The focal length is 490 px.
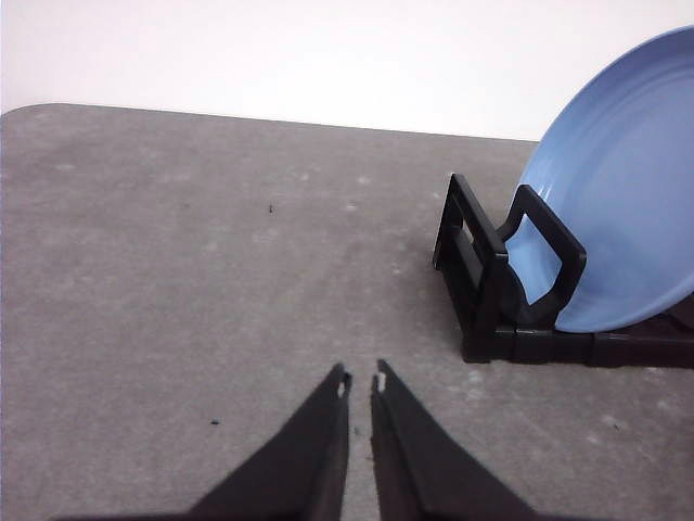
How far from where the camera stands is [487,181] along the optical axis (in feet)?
1.92

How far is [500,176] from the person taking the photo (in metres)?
0.60

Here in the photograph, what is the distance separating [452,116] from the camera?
0.72m

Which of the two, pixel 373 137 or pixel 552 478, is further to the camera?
pixel 373 137

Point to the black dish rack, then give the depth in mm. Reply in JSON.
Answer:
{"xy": [487, 282], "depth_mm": 286}

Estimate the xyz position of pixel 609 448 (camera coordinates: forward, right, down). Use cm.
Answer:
(26.5, 13.3, 10.1)

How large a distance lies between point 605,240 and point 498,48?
16.93 inches

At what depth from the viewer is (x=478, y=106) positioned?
712 millimetres

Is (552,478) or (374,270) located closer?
(552,478)

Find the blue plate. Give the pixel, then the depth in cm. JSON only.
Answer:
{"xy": [618, 195], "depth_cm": 34.3}

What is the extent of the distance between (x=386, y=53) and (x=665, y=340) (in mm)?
509

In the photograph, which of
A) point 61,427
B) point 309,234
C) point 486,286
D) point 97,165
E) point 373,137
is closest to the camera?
point 61,427

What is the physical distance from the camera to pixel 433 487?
0.243 feet

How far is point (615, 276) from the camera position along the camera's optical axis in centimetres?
31.8

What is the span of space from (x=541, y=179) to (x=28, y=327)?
0.38m

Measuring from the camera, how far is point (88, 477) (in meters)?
0.22

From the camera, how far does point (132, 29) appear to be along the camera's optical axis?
0.65 meters

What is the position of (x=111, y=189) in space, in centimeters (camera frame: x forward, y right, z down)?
(47.1, -23.8, -6.7)

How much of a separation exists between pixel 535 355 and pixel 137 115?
60.2cm
